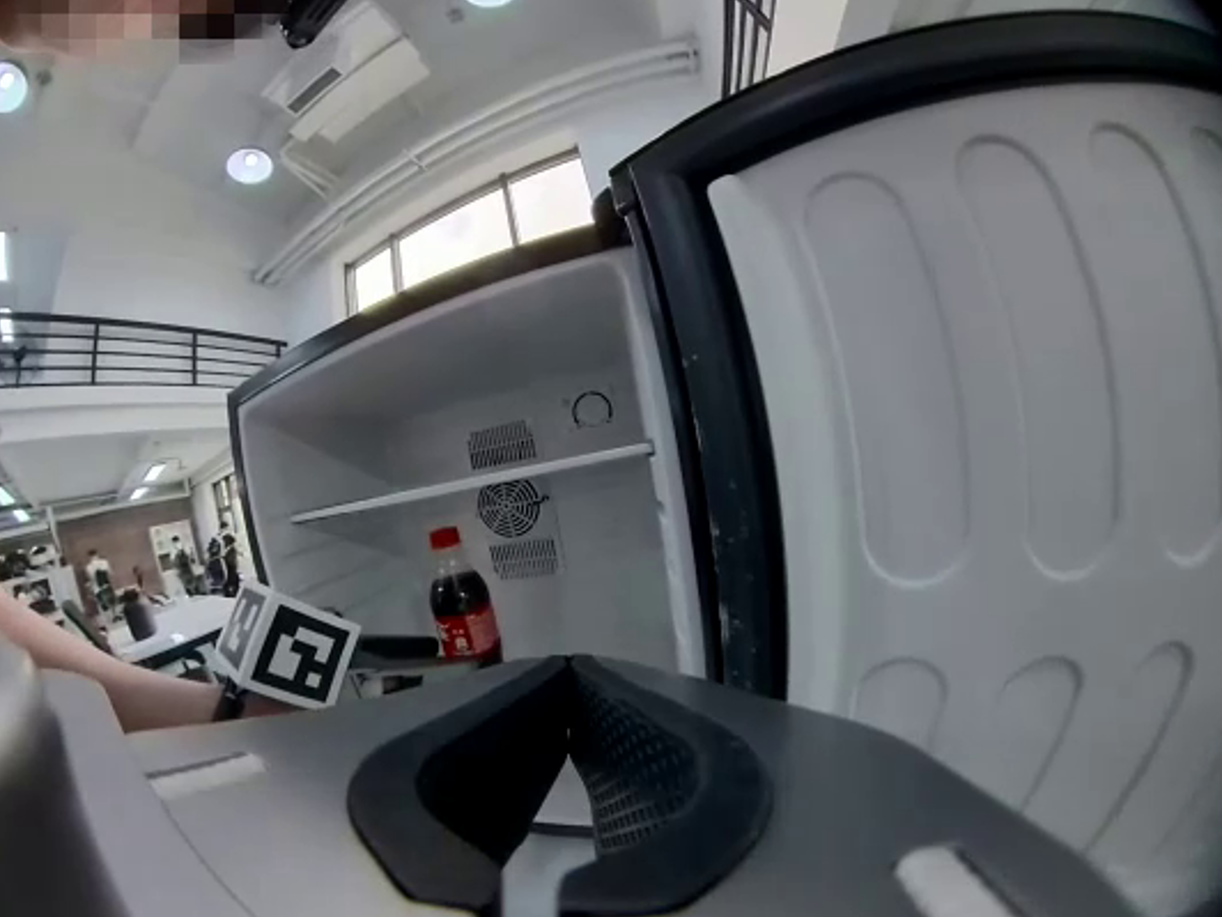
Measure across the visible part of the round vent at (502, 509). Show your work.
True size ~ 7.7 cm
Opposite edges: (478, 509), (538, 509)
Size in pixels = 538 - 478 = 60 px
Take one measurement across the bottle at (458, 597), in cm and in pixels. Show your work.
True size ~ 5.6 cm
Opposite edges: (433, 604), (489, 590)
Size in pixels = sqrt((489 - 433)**2 + (604 - 590)**2) = 58 px
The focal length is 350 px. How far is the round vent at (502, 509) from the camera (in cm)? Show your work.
Depth = focal length * true size / size in pixels = 350 * 7.7 / 60 = 44.9 cm
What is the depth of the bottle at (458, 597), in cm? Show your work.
Depth = focal length * true size / size in pixels = 350 * 5.6 / 58 = 33.8 cm
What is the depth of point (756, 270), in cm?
10.2
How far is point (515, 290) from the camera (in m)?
0.19
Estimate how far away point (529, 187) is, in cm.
308.4
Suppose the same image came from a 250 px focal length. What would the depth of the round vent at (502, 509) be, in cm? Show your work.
Depth = focal length * true size / size in pixels = 250 * 7.7 / 60 = 32.1 cm
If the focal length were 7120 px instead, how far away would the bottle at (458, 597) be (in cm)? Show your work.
Depth = focal length * true size / size in pixels = 7120 * 5.6 / 58 = 687.4 cm
